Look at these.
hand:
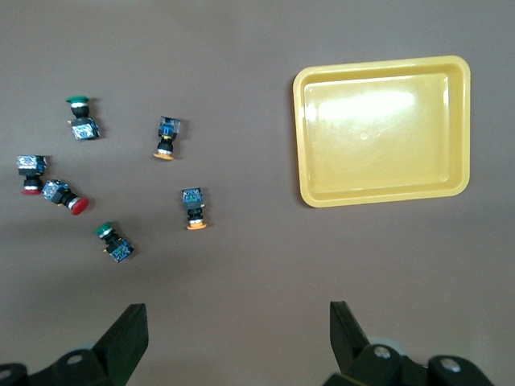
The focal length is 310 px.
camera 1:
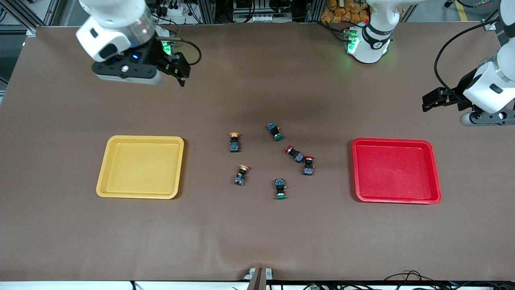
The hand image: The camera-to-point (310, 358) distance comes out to 677 millimetres.
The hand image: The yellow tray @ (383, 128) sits 610 millimetres from the camera.
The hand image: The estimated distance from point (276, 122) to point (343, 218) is 236 millimetres.
